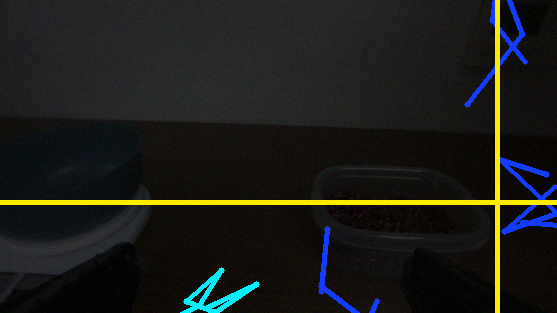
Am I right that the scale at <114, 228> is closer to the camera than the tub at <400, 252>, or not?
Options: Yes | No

No

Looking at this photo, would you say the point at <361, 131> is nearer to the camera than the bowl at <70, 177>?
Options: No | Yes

No

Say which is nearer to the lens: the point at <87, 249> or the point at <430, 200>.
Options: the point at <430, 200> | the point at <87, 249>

the point at <87, 249>

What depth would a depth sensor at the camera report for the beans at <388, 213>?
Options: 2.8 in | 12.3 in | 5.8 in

12.3 in

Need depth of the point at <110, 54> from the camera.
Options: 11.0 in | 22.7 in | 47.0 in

22.7 in

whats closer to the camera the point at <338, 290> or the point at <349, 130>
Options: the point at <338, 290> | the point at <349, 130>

the point at <338, 290>

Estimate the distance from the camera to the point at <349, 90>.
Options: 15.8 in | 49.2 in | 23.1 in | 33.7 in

23.1 in

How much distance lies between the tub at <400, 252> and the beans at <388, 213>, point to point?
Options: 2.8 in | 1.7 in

2.8 in

